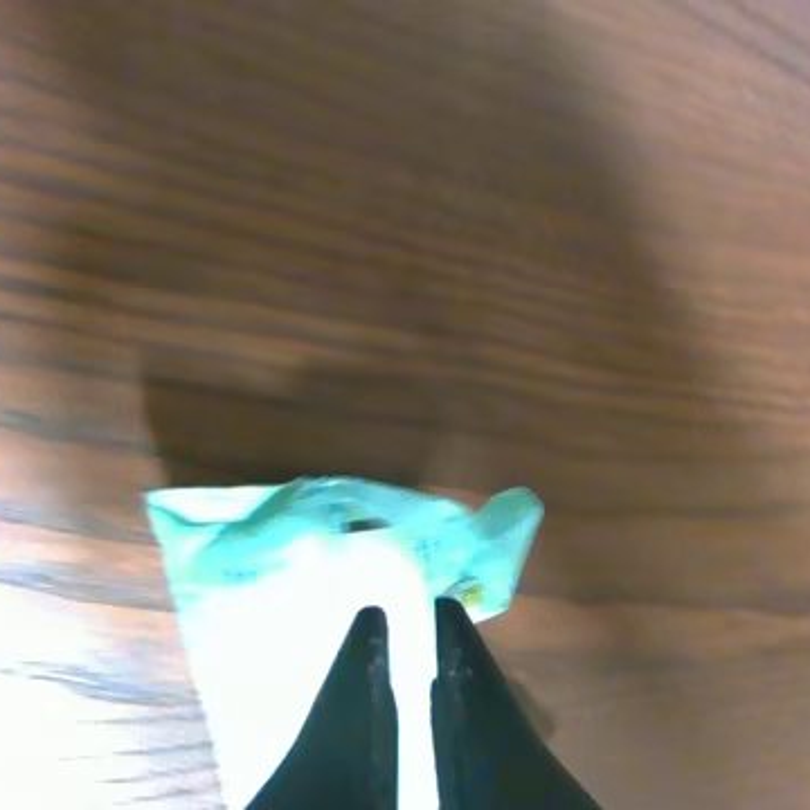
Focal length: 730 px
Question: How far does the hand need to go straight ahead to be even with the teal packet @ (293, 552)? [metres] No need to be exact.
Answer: Measured along the approach axis, the fingertips are short of the teal packet @ (293, 552) by 0.05 metres.

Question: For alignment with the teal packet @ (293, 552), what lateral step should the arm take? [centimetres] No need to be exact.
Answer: The lateral move that lines the hand up with the teal packet @ (293, 552) is 2 centimetres left.

